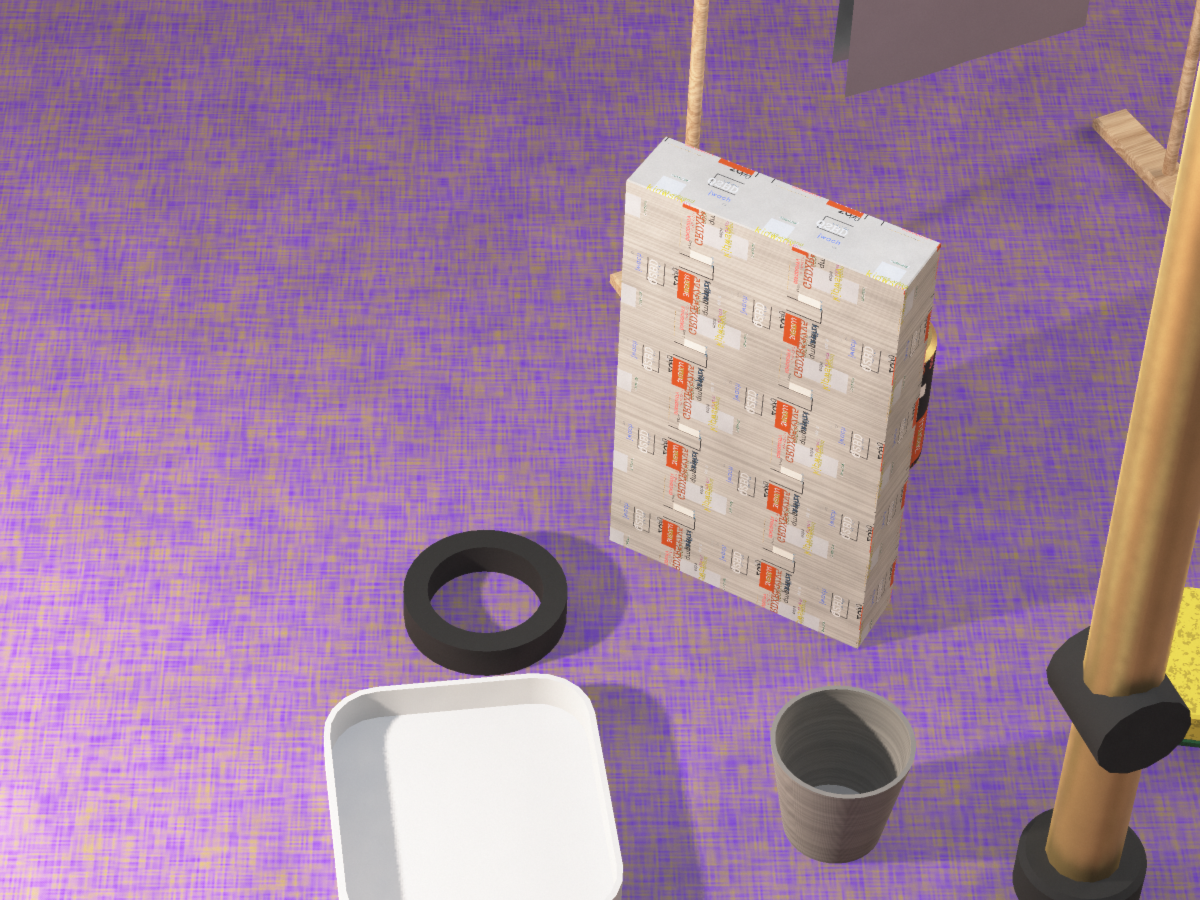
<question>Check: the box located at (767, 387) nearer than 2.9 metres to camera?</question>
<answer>yes</answer>
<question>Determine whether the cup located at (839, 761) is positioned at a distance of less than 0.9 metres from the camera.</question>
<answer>no</answer>
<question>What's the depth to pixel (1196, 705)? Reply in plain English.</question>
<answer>Pixel (1196, 705) sits about 2.01 metres away.</answer>
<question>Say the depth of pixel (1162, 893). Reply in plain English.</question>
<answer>It's 1.94 metres away.</answer>
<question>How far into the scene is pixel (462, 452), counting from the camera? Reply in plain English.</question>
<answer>Estimated at 2.19 metres.</answer>
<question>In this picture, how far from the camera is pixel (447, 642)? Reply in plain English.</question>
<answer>2.04 metres from the camera.</answer>
